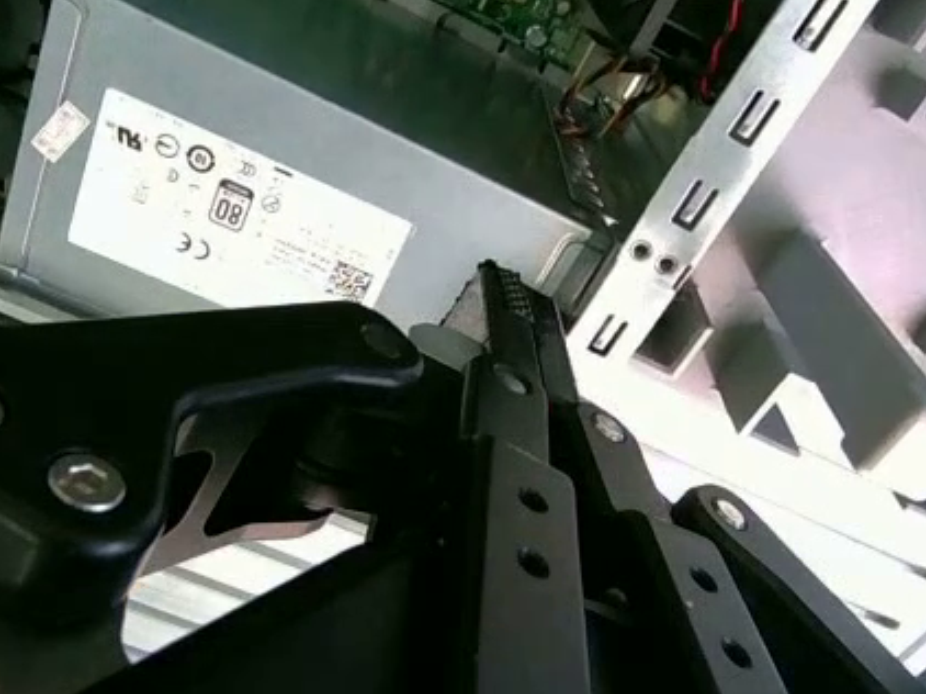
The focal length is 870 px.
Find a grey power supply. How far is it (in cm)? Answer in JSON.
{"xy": [251, 135], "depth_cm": 20.3}
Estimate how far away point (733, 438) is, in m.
0.434
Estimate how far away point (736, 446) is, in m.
0.437
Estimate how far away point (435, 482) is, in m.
0.112
